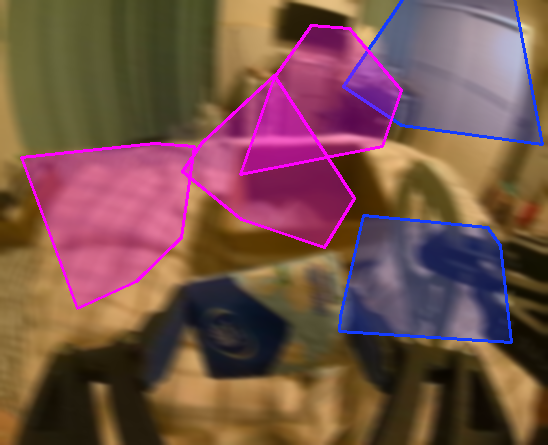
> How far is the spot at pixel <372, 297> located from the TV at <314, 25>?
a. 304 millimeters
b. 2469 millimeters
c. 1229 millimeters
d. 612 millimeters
b
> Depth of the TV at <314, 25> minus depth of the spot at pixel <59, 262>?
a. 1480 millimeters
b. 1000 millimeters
a
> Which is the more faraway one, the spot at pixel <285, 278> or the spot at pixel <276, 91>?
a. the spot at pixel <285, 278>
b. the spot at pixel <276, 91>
b
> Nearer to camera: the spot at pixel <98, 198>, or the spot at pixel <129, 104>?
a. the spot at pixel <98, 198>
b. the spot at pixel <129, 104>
a
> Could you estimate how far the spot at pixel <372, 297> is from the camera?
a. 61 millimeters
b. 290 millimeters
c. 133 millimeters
b
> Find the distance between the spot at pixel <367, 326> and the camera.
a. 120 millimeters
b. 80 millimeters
b
